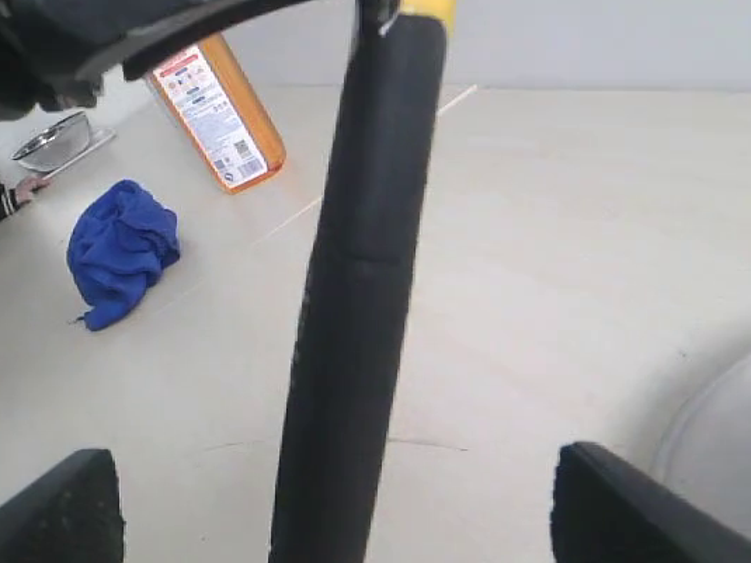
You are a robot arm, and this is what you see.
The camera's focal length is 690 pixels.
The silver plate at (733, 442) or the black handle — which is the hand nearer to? the black handle
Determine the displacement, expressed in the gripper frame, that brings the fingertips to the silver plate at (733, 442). right 15.7 cm / down 7.3 cm / forward 13.4 cm
